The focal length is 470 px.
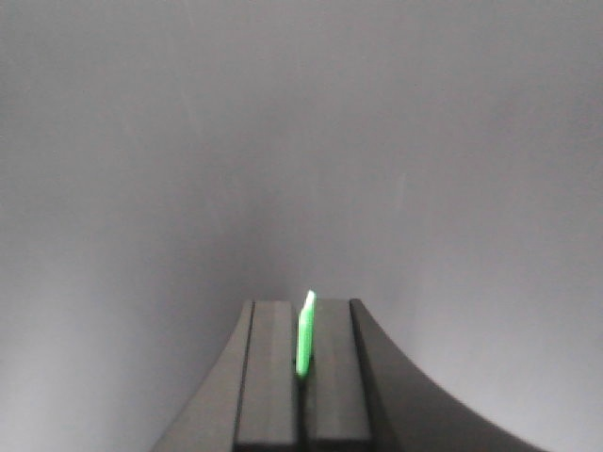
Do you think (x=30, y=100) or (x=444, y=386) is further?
(x=30, y=100)

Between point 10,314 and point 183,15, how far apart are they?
0.583 ft

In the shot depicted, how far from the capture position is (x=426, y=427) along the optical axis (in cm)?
6.3

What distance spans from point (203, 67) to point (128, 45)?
0.04m

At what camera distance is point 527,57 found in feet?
0.78

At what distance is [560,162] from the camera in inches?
9.11

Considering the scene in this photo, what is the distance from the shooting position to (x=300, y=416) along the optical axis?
0.261 ft

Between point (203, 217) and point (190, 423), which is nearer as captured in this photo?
point (190, 423)

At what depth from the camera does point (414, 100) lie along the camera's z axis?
0.24 metres

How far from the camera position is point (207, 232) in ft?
0.78

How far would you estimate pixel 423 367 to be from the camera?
0.23m

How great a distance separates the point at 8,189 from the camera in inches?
9.58

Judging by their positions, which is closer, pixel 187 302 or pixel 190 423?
pixel 190 423

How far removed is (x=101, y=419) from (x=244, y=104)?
0.570 feet

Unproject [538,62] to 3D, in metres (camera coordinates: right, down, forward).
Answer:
(0.119, -0.075, 0.237)

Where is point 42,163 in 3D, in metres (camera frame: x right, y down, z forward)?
(-0.135, -0.025, 0.245)

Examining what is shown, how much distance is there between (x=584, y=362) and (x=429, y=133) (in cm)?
13.2

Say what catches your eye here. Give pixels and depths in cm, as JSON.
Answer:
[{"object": "green spoon", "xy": [305, 336], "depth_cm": 9.8}]
